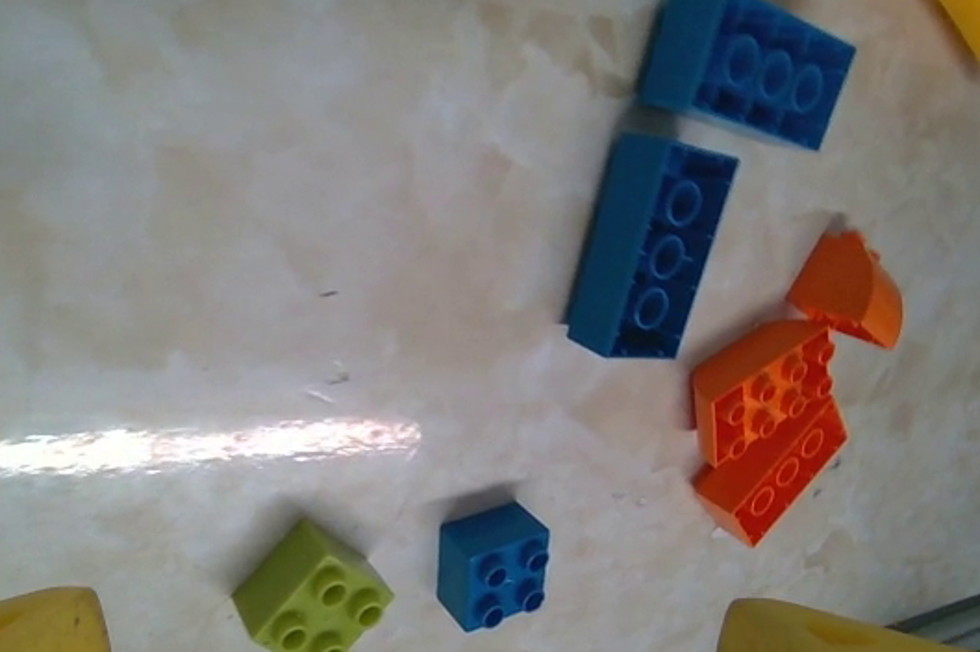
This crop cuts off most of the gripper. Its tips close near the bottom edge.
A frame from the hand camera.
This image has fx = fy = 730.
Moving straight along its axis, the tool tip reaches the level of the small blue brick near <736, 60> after 6.0 inches.
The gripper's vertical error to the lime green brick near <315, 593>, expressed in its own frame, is 2.8 inches down.
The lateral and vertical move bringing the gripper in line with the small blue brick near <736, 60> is 3.6 inches right and 2.3 inches up.
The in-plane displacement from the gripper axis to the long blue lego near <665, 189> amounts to 2.8 inches right and 1.0 inches up.
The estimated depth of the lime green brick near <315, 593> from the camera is 7.8 inches.
